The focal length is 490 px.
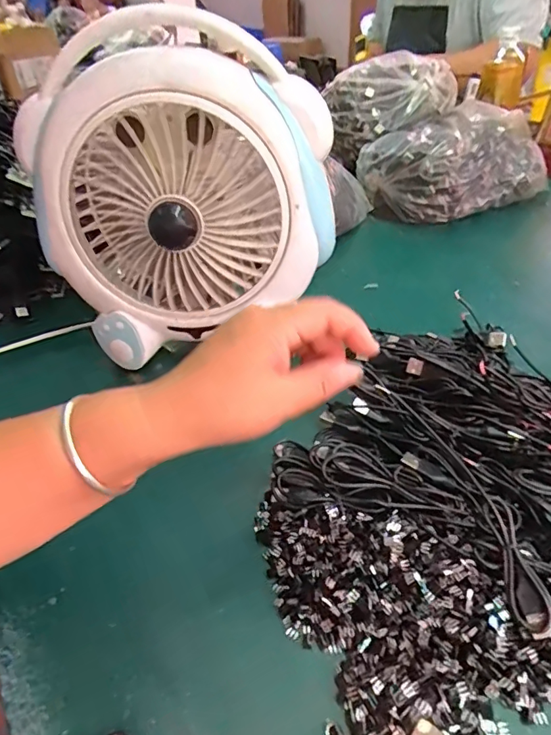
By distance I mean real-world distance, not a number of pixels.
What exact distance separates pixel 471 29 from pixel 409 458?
1110mm

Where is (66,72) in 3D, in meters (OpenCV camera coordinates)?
(-0.158, -0.222, 0.369)

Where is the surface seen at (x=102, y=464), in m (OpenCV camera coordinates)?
(-0.092, 0.051, 0.260)

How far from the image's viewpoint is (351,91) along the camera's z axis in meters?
0.725

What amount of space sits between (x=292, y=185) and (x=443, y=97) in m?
0.502

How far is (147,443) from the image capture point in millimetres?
259

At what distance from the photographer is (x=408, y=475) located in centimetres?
33.8

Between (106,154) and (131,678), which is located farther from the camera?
(106,154)

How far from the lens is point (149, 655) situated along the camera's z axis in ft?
0.938

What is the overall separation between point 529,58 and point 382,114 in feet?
1.213

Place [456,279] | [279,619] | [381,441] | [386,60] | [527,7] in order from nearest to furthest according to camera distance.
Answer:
1. [279,619]
2. [381,441]
3. [456,279]
4. [386,60]
5. [527,7]

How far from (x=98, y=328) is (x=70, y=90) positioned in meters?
0.195

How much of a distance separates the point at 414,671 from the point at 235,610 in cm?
10.7

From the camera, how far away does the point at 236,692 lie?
0.885ft

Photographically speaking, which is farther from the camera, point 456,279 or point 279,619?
point 456,279

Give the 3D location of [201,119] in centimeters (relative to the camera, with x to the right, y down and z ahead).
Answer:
(-5.5, -18.3, 36.2)

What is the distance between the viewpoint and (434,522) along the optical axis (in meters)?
0.331

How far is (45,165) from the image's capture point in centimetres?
37.6

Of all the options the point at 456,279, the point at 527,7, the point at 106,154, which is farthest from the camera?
the point at 527,7

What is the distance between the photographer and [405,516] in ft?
1.099

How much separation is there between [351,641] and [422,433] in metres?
0.150

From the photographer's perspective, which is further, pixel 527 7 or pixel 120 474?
pixel 527 7

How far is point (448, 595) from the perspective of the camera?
289mm
